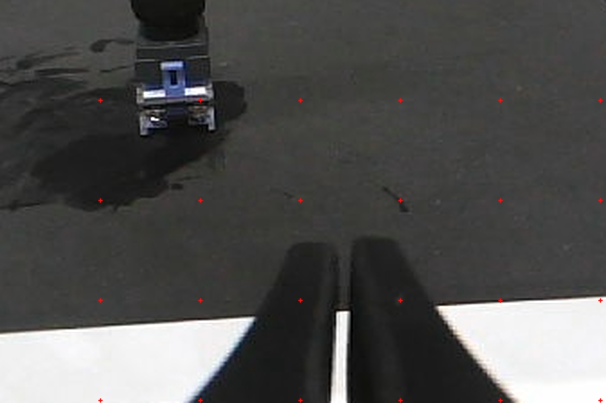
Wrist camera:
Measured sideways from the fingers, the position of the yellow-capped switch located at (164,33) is 65 millimetres left.
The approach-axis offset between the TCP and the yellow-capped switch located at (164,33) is 224 millimetres.
